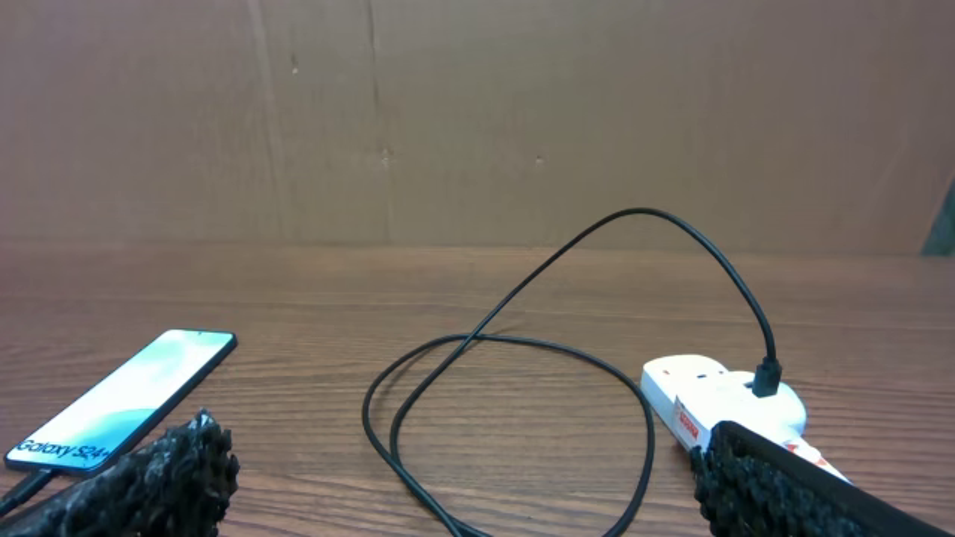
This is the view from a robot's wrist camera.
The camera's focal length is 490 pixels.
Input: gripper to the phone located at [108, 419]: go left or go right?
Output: Left
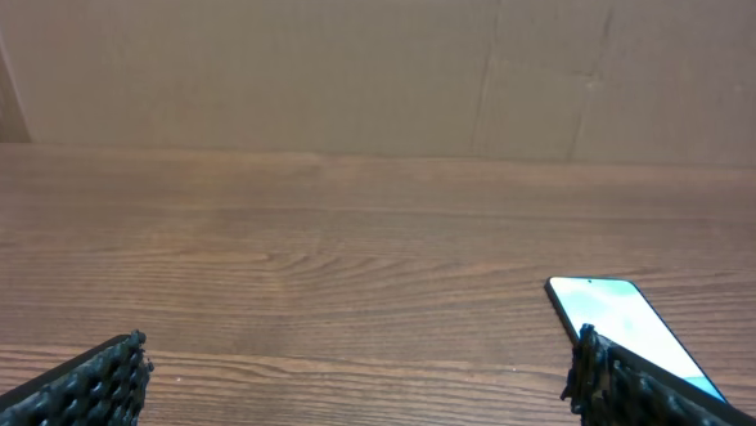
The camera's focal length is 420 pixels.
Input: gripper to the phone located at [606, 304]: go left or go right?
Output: Right
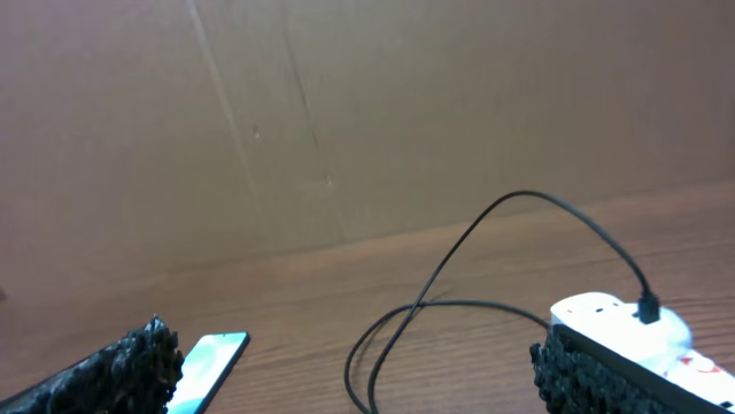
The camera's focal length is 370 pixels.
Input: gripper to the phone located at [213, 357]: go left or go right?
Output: Left
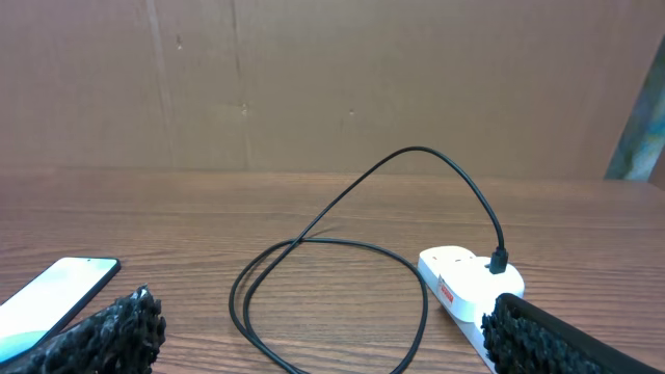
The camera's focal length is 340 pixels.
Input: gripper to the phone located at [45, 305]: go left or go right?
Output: Left
